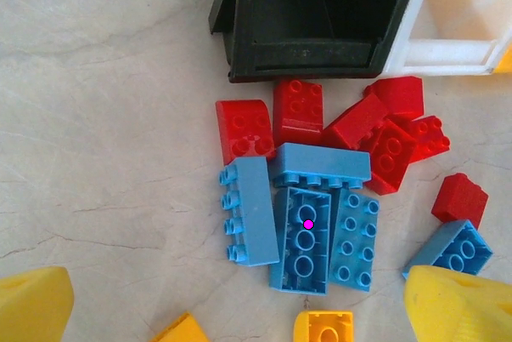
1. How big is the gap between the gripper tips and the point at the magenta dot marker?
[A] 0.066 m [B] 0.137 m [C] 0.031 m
[B] 0.137 m
